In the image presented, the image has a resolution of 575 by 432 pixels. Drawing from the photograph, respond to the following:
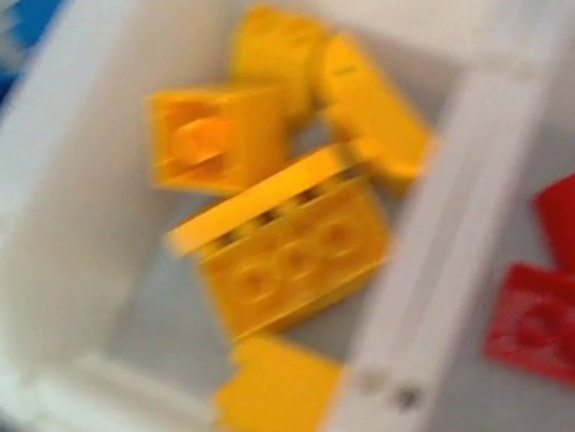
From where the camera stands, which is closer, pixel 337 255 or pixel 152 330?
pixel 337 255

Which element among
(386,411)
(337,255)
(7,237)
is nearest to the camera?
(386,411)

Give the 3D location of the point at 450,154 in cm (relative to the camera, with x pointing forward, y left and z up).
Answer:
(16.0, -4.2, 1.6)

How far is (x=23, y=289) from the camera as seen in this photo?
19.4cm

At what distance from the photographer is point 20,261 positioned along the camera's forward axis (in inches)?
7.45

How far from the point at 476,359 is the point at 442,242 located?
79 millimetres

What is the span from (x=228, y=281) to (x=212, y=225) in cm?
2.0

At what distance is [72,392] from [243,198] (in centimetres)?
8.0

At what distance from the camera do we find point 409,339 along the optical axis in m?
0.146

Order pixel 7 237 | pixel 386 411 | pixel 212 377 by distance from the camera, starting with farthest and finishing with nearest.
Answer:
pixel 212 377
pixel 7 237
pixel 386 411

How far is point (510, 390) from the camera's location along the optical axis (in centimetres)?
20.8

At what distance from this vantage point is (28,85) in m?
0.197

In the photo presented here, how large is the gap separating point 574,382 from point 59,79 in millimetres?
180

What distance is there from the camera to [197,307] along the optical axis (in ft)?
0.800

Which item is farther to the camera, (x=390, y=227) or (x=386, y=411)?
(x=390, y=227)

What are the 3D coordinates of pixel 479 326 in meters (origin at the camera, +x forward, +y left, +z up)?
(0.214, -0.067, -0.038)

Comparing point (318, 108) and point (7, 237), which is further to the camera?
point (318, 108)

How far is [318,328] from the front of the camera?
0.752ft

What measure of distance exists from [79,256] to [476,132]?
130 millimetres

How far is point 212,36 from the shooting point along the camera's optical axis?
0.234 m

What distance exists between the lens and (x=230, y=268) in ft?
0.732

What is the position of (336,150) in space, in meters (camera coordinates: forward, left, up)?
(0.218, -0.017, 0.022)
